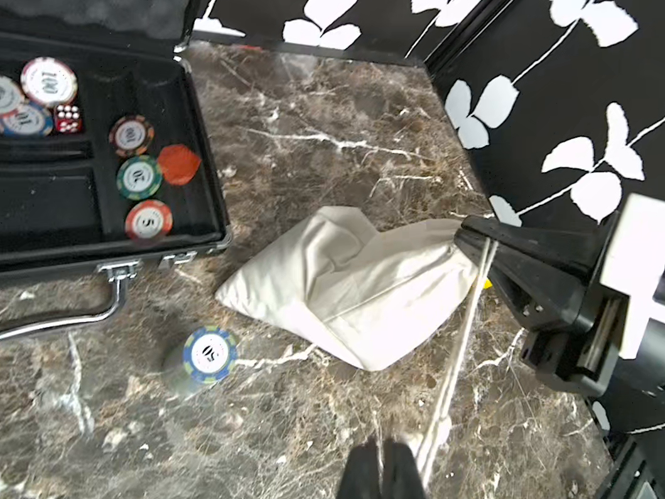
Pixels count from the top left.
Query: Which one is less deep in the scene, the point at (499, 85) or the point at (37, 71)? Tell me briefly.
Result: I'd say the point at (37, 71).
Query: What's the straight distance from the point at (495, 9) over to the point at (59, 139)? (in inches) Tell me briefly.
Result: Best guess: 27.5 inches.
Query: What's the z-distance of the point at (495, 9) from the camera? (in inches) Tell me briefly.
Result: Its depth is about 28.1 inches.
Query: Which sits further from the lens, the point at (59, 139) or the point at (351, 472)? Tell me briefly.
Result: It's the point at (59, 139).
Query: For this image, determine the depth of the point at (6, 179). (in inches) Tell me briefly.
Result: Roughly 14.4 inches.
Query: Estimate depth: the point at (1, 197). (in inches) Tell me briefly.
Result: That's 14.2 inches.
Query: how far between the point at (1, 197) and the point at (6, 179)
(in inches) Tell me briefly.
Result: Just about 0.6 inches.
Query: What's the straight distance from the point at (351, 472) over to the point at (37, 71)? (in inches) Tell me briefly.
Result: About 17.5 inches, straight-line.
